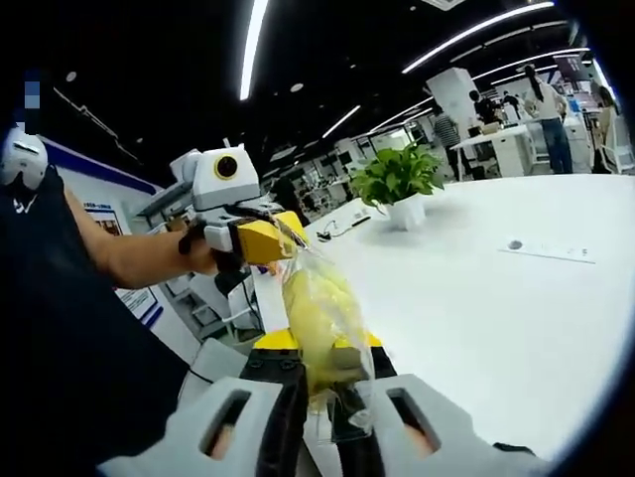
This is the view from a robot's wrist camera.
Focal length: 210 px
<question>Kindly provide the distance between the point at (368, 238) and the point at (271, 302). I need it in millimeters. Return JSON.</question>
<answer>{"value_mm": 491}</answer>
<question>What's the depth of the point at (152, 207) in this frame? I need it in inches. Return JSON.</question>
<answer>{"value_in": 76.0}</answer>
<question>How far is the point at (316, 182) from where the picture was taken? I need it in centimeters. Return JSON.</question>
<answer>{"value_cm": 571.8}</answer>
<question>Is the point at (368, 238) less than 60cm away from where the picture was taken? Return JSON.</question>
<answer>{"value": false}</answer>
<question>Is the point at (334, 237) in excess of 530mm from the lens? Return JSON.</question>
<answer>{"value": true}</answer>
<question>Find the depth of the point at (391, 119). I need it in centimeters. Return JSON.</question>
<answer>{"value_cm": 482.7}</answer>
